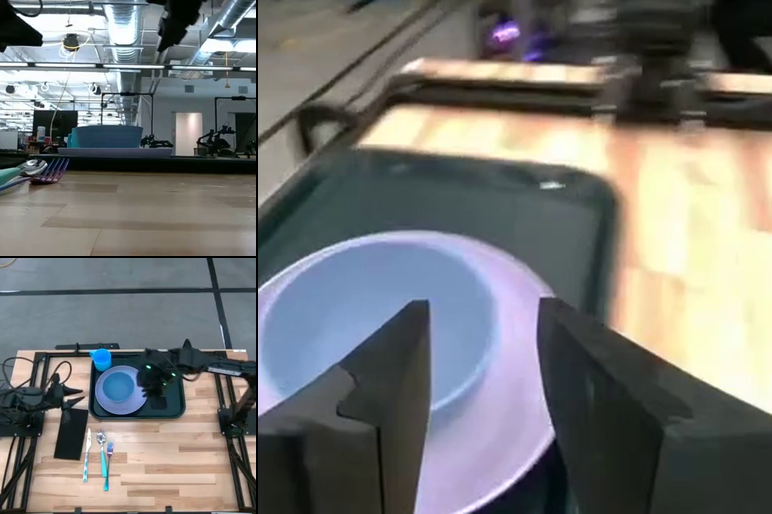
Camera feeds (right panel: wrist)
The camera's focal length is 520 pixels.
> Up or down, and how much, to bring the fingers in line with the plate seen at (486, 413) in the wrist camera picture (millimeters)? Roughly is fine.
173 mm down.
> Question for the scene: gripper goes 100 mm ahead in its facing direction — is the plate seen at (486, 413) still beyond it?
Yes.
